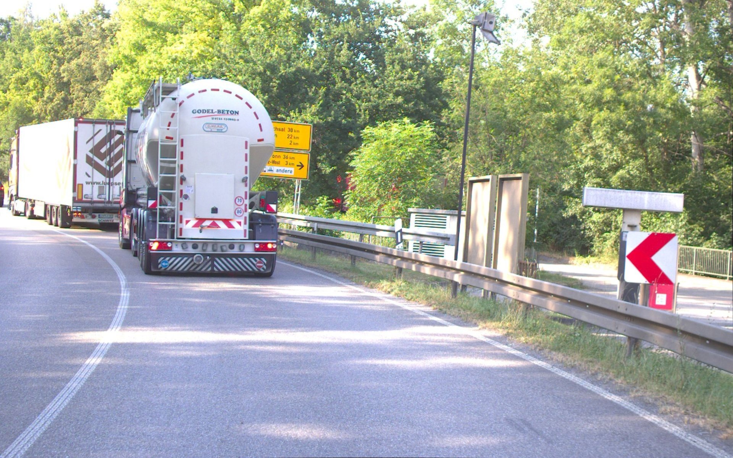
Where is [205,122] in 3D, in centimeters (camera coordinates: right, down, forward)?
(-298, -190, 2460)

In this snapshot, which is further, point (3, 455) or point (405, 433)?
point (405, 433)

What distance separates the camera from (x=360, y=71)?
5507cm

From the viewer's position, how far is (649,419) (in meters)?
9.34

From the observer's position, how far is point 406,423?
8981 mm

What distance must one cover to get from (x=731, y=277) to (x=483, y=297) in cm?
2637

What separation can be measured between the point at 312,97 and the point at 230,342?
40.6 meters

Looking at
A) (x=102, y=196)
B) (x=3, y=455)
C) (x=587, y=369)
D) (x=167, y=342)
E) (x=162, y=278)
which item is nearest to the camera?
(x=3, y=455)

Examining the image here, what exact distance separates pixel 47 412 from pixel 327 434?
80.7 inches

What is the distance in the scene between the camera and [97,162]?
1816 inches

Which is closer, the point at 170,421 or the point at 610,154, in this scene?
the point at 170,421

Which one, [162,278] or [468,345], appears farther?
[162,278]

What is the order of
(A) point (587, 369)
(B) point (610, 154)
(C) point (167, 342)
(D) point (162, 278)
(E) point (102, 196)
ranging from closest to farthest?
(A) point (587, 369) < (C) point (167, 342) < (D) point (162, 278) < (E) point (102, 196) < (B) point (610, 154)

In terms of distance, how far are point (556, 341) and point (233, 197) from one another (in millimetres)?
11443

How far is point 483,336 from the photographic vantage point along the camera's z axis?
15.1m

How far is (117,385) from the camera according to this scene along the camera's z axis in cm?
1044

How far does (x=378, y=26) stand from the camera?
57517 millimetres

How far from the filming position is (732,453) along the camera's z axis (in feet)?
26.8

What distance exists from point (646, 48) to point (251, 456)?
46.7m

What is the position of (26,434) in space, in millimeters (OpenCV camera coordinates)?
(-2160, 1332, 8358)

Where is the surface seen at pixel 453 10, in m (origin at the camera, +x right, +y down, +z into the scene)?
(3.93, -9.36, 57.64)

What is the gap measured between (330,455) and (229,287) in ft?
47.8

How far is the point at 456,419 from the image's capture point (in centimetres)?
921
